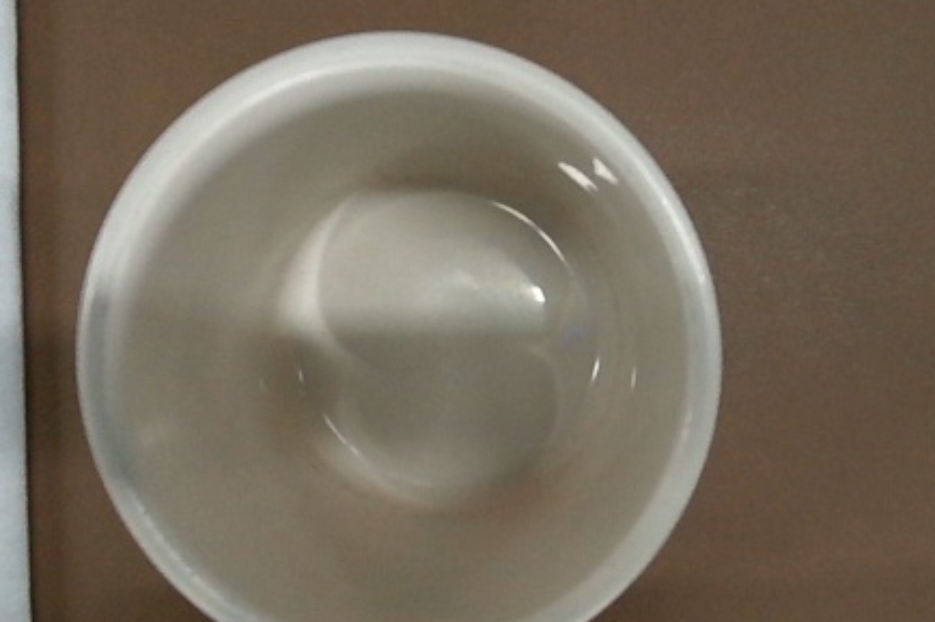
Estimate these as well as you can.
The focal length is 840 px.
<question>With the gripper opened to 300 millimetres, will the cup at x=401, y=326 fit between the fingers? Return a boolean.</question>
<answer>True</answer>
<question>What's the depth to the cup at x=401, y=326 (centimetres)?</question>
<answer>20.2</answer>
